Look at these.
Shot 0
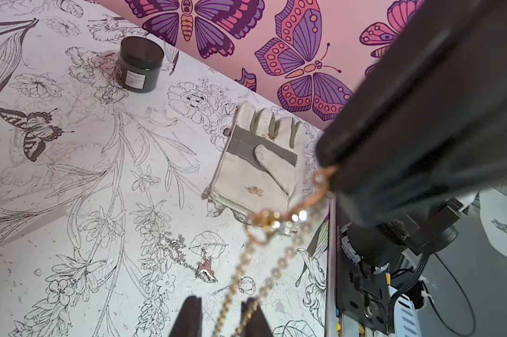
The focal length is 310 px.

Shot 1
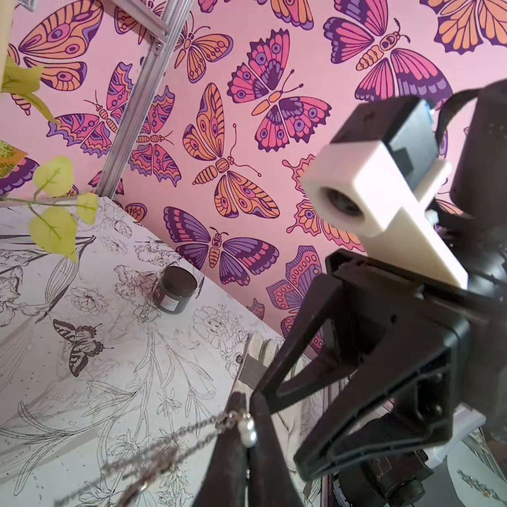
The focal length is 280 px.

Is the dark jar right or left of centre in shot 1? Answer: Left
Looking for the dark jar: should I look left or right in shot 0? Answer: Left
